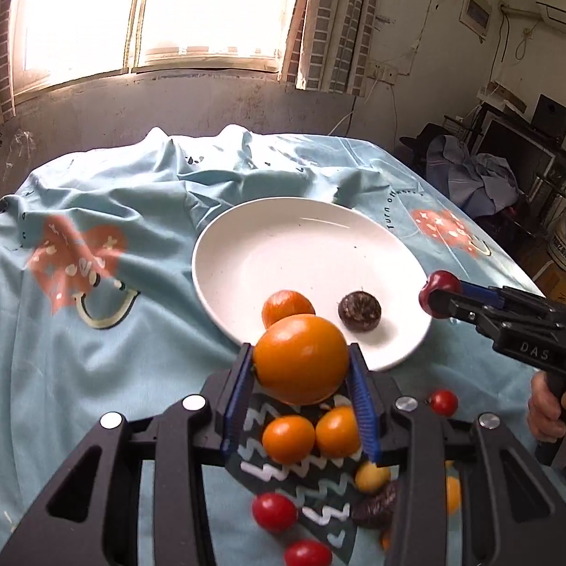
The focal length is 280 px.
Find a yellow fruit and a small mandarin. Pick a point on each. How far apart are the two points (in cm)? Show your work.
Yellow fruit: at (372, 477), depth ≈ 16.1 cm
Small mandarin: at (288, 305), depth ≈ 22.1 cm
Gap across the image ≈ 13.4 cm
Depth gap = 22.1 − 16.1 = 6.0 cm
Straight-line distance = √(gap across the image² + depth gap²) = √(13.4² + 6.0²) = 14.7 cm
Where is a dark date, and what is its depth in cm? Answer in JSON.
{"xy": [376, 507], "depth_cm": 13.4}
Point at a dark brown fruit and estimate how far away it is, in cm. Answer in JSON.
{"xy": [360, 309], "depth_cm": 26.2}
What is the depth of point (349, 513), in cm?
15.2
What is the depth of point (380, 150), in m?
0.645
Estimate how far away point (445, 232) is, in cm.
43.6
